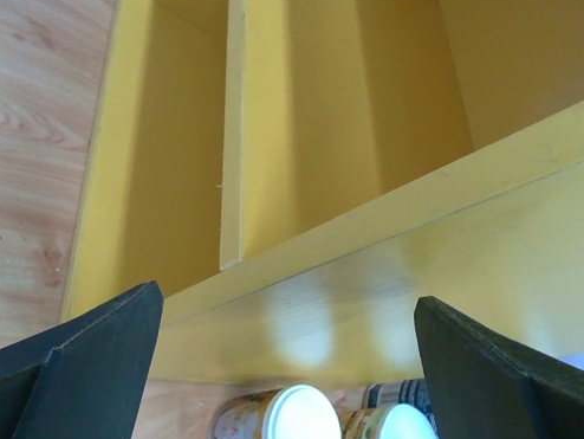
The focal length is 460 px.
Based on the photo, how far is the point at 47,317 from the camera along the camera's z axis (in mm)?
283

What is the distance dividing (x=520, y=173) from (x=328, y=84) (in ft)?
0.56

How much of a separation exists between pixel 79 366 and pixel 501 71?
380 mm

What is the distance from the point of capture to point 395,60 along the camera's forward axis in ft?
1.09

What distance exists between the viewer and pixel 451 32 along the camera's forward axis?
0.42 m

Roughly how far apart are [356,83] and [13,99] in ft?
0.77

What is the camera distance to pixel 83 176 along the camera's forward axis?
334 mm

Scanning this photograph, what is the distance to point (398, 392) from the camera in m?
0.43

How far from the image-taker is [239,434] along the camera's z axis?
30.2cm

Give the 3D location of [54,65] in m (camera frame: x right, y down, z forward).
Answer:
(-0.180, -0.116, 0.351)

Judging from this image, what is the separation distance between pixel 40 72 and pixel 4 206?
0.369ft

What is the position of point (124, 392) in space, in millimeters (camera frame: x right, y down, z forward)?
(-43, 45, 116)

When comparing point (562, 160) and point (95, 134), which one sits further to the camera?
point (95, 134)

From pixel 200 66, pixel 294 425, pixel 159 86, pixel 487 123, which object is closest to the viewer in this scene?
pixel 294 425

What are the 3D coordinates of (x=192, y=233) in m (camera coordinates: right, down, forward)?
(-0.079, 0.011, 0.364)

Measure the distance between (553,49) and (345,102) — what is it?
0.623 feet

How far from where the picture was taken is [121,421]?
0.11 metres

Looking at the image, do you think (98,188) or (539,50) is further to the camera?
(539,50)

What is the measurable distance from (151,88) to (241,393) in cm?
26.4

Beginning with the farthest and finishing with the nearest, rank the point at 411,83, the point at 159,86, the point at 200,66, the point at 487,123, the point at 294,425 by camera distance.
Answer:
1. the point at 200,66
2. the point at 159,86
3. the point at 487,123
4. the point at 411,83
5. the point at 294,425

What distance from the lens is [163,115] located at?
0.39 metres

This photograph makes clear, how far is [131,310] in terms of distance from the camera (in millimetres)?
122
